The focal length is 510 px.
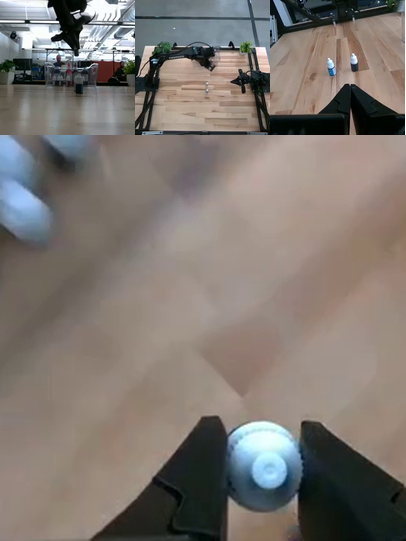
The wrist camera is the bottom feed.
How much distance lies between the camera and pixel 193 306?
258 mm

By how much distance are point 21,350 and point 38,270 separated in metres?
0.04

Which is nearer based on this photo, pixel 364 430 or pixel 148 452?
pixel 148 452

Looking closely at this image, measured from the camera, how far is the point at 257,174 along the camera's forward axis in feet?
0.87

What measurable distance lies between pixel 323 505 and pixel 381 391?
0.21m

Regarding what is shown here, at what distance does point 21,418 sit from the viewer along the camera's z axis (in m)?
0.24

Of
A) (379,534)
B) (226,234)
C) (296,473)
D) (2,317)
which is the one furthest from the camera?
(226,234)

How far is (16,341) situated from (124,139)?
0.11 meters

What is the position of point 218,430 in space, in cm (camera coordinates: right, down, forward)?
(0.3, 1.8, 9.9)

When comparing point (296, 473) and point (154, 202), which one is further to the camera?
point (154, 202)

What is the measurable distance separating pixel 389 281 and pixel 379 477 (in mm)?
222

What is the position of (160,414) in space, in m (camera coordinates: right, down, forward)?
(-0.021, 0.039, 0.254)

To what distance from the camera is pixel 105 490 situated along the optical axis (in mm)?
249

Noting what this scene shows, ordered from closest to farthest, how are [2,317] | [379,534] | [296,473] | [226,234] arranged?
[379,534] < [296,473] < [2,317] < [226,234]

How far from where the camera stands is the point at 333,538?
76 mm

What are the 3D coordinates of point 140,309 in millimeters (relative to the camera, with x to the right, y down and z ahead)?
(-31, -14, 253)

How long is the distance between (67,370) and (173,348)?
0.05m

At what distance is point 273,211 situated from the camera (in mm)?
266

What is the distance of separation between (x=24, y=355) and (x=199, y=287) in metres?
0.09

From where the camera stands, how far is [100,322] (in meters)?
0.25

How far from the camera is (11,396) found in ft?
0.79

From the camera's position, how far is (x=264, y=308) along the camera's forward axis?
0.27 metres

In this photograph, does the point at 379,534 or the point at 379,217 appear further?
the point at 379,217
